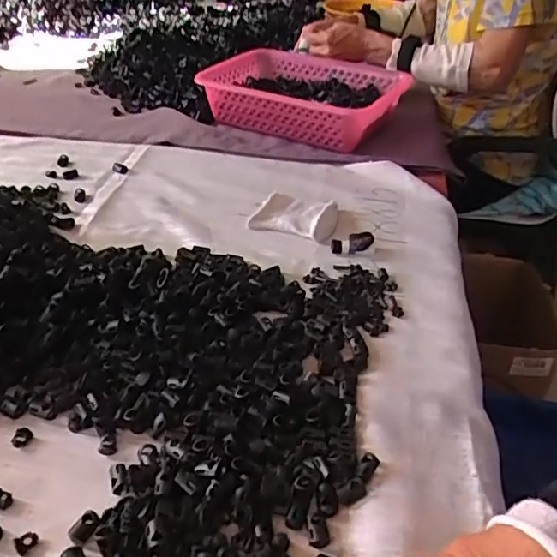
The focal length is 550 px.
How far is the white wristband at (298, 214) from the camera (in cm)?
64.4
